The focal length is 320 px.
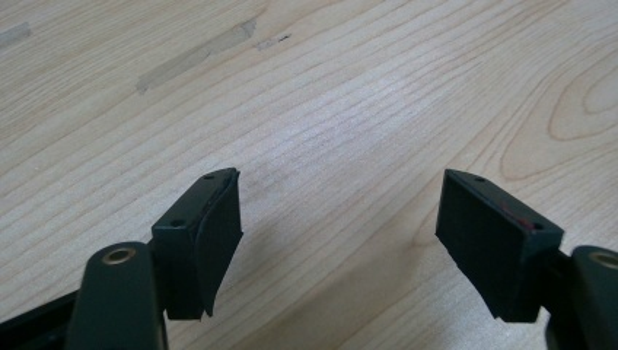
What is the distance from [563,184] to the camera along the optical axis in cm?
12.0

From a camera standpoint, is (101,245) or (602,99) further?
(602,99)

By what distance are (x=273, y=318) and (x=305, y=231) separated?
1.22 inches

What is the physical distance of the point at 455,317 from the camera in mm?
104

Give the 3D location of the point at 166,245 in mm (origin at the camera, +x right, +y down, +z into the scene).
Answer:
(-29, 15, 65)

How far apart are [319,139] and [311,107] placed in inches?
0.62

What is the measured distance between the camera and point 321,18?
0.152 meters

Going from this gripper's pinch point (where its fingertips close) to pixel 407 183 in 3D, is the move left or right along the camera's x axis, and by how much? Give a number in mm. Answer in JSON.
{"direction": "right", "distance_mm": 28}

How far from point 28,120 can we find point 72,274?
7.1 cm

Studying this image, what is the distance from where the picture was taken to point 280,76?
0.140 metres

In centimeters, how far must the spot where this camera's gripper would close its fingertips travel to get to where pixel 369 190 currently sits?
1.5

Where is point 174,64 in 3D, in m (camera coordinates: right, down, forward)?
(-0.060, -0.050, 0.142)

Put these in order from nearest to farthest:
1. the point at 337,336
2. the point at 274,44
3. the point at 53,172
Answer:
the point at 337,336 → the point at 53,172 → the point at 274,44

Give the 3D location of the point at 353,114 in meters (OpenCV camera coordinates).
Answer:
(0.019, -0.025, 0.132)

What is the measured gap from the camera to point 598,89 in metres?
0.136

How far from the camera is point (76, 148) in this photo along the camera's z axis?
0.417 ft

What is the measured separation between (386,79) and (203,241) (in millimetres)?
107

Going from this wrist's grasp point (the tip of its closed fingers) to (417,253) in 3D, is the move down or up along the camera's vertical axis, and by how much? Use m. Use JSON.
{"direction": "down", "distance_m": 0.021}

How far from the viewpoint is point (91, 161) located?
125 millimetres

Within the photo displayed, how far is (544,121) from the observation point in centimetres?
13.0

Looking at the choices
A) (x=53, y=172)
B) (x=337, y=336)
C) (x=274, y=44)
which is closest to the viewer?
(x=337, y=336)

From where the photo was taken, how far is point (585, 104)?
133 mm

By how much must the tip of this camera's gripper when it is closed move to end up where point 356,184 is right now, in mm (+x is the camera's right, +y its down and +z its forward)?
(8, -3, 9)

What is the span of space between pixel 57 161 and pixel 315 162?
103mm

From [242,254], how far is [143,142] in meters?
0.063

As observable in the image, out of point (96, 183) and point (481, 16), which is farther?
point (481, 16)

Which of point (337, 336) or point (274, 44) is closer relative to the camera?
point (337, 336)
